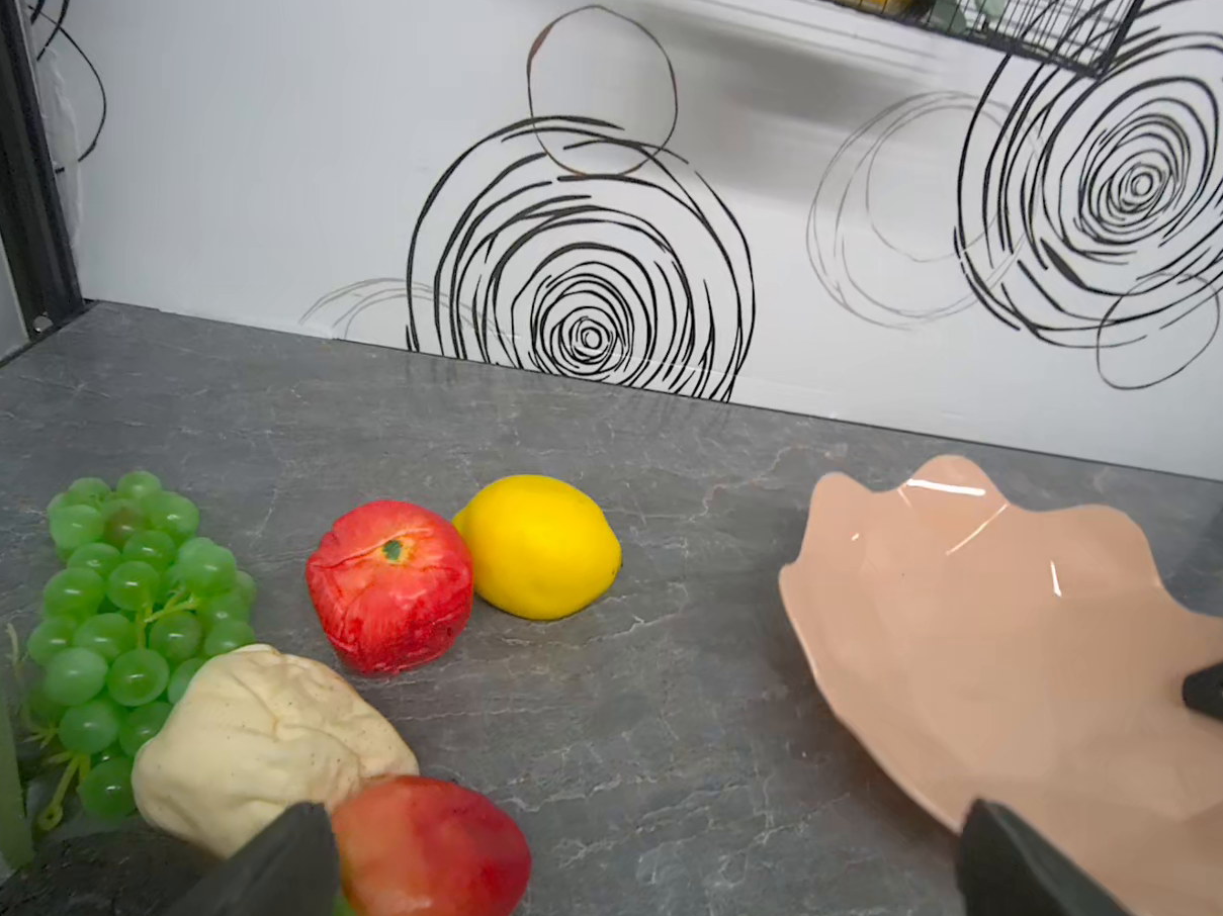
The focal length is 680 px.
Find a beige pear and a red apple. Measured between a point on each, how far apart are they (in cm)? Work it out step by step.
Beige pear: pixel (262, 751), depth ≈ 21.6 cm
Red apple: pixel (388, 584), depth ≈ 27.8 cm
Gap in the image plane ≈ 4.1 cm
Depth gap = 27.8 − 21.6 = 6.2 cm
Distance = √(gap in the image plane² + depth gap²) = √(4.1² + 6.2²) = 7.4 cm
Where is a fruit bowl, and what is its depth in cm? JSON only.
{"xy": [1031, 668], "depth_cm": 36.5}
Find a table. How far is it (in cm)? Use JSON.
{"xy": [631, 458], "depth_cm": 51.1}
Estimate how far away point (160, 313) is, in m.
0.53
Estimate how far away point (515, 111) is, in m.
0.55
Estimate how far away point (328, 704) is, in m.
0.24
